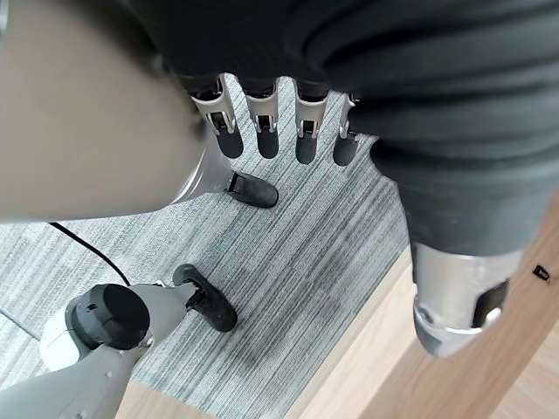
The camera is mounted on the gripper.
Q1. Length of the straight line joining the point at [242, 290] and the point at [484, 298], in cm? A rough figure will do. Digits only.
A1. 58

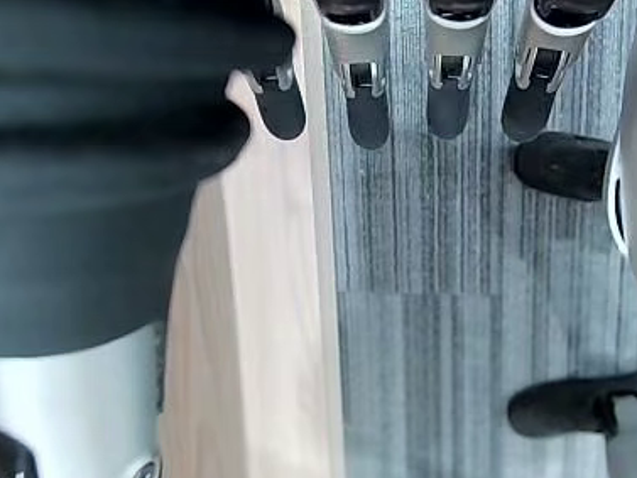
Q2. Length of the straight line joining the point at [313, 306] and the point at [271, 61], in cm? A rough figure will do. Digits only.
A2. 50

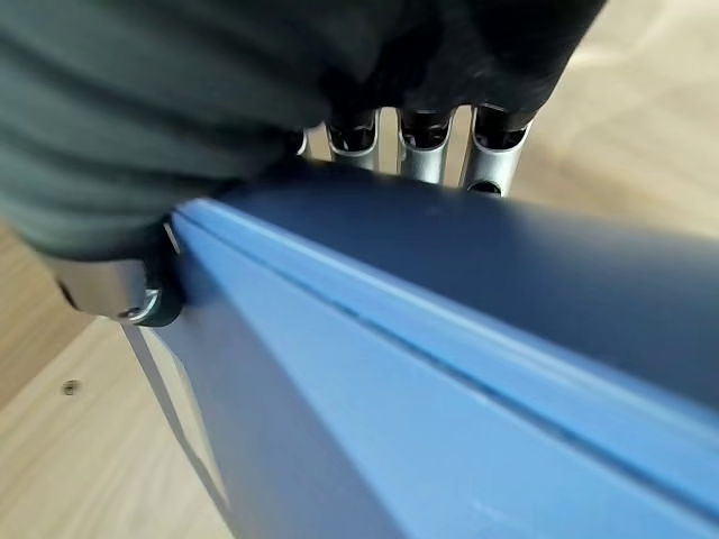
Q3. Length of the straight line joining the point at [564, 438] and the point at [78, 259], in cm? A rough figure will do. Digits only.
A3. 9

